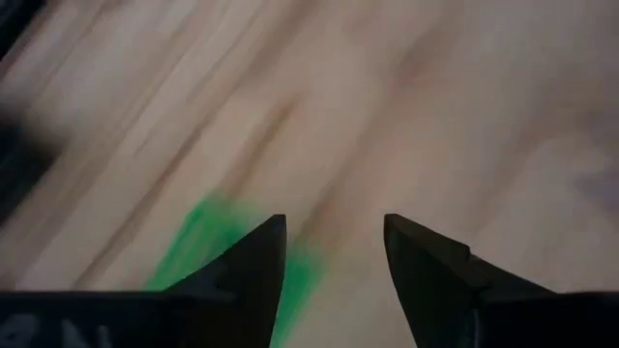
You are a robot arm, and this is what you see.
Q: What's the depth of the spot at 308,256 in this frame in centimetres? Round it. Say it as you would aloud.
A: twenty-nine centimetres
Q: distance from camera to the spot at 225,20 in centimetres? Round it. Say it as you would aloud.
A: thirty-two centimetres
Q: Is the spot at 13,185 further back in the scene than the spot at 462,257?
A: yes
